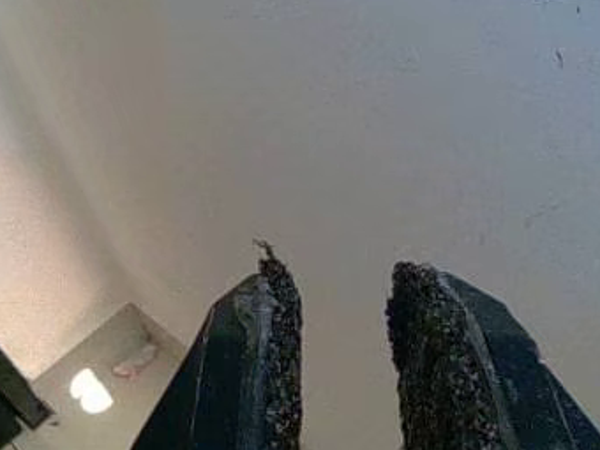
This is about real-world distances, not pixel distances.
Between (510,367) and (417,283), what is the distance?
25 millimetres

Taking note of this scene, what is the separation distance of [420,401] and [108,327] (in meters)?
0.95

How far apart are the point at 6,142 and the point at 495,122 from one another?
64.2cm

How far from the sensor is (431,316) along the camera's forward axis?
9.7cm

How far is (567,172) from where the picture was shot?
0.901ft

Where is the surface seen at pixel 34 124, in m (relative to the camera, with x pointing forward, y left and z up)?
(0.719, 0.275, 0.105)

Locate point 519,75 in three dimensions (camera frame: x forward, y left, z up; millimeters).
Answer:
(264, -81, 56)

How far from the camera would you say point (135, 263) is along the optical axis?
2.462ft

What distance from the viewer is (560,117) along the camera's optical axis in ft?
0.86

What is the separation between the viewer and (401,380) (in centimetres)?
11.0

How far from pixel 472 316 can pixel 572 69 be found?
0.599 feet

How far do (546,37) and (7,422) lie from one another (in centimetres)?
96.4

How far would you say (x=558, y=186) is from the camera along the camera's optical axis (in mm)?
281

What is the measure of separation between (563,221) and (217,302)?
22.5cm

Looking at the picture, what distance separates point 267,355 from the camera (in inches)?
3.45

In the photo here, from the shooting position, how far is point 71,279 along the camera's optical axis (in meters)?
0.92

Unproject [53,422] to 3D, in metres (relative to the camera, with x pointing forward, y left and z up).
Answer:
(1.057, 0.371, -0.296)

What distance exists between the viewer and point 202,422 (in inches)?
3.07
